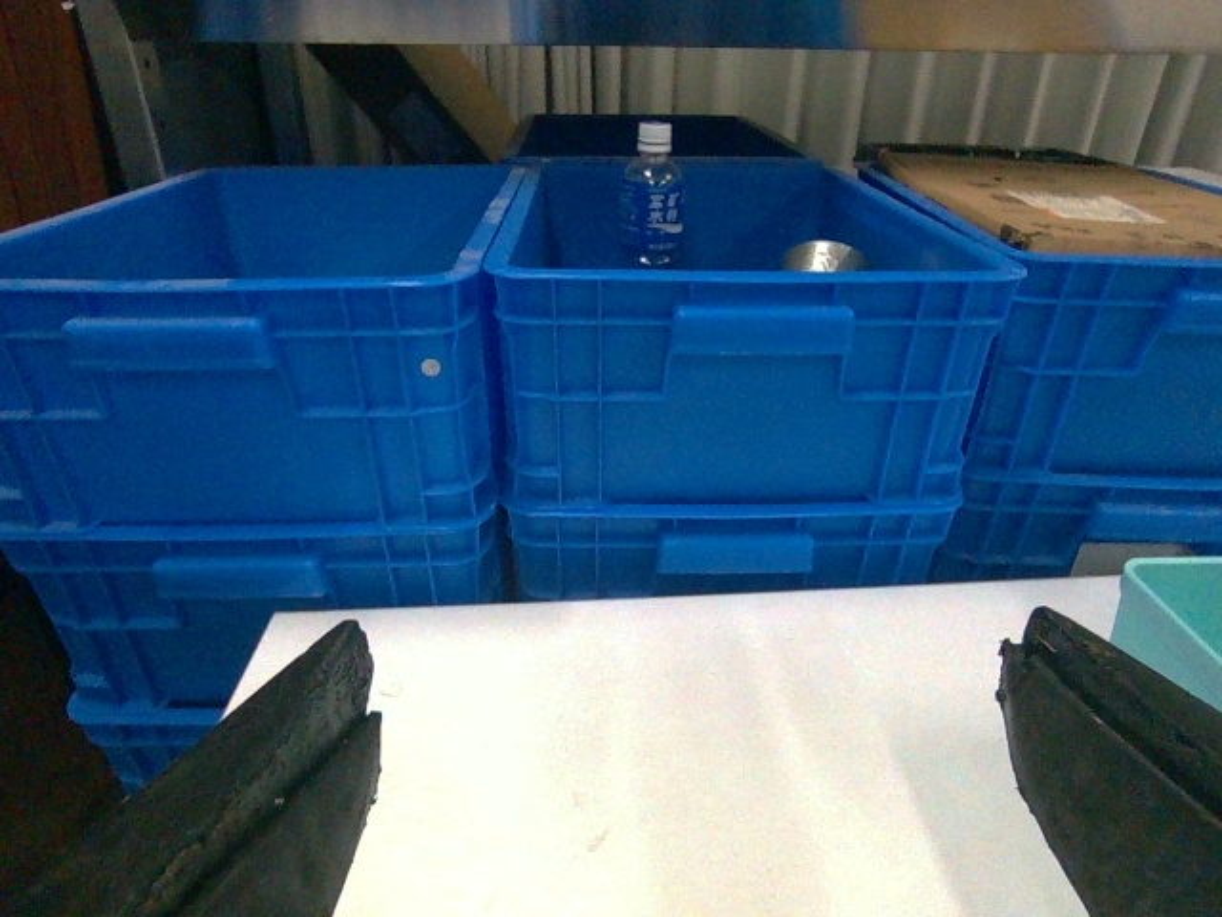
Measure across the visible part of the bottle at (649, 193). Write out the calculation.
True size ≈ 5.7 cm
Edges: (621, 193), (682, 193)
Apparent size = 682 - 621 = 61 px
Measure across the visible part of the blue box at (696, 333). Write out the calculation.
True size ≈ 29.5 cm
Edges: (503, 333), (995, 333)
Apparent size = 995 - 503 = 492 px
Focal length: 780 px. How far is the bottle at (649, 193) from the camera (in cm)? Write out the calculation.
Distance = focal length × true size / apparent size = 780 × 5.7 / 61 = 72.9 cm
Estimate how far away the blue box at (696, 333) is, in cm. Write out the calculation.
Distance = focal length × true size / apparent size = 780 × 29.5 / 492 = 46.8 cm
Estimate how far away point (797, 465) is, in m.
0.502
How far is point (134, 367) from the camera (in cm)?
41.3
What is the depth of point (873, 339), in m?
0.457
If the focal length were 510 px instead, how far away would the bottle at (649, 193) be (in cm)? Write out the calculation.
Distance = focal length × true size / apparent size = 510 × 5.7 / 61 = 47.7 cm
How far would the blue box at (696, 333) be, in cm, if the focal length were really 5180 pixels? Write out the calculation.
Distance = focal length × true size / apparent size = 5180 × 29.5 / 492 = 310.6 cm
